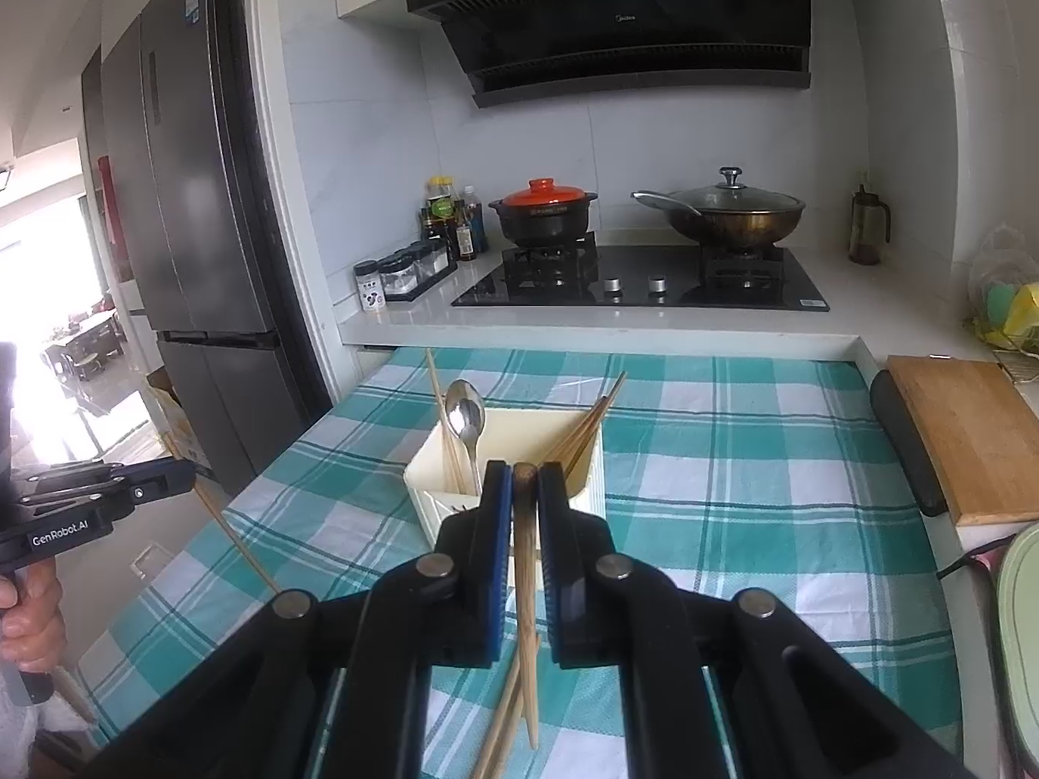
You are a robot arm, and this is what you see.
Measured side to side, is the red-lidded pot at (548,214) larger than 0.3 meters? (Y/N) N
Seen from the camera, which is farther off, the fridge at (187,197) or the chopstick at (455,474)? The fridge
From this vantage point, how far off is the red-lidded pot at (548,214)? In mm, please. Approximately 971 millimeters
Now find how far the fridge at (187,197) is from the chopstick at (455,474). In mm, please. Approximately 1078 millimeters
